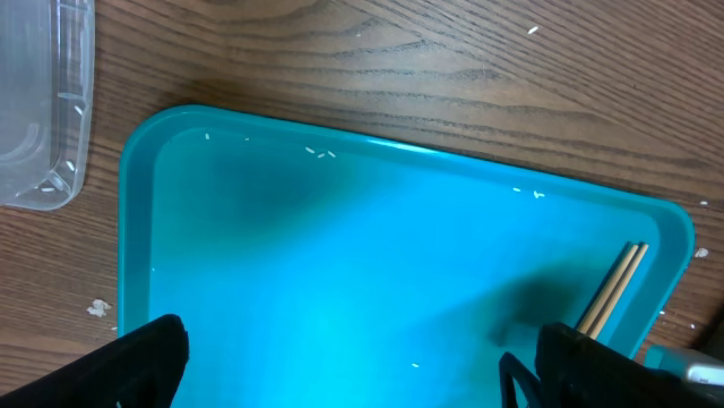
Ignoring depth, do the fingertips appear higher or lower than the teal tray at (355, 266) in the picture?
lower
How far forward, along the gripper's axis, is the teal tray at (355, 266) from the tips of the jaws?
approx. 15.3cm
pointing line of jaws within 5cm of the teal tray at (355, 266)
no
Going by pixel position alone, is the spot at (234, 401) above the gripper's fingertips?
no
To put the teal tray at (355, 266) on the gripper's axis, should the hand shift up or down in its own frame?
down
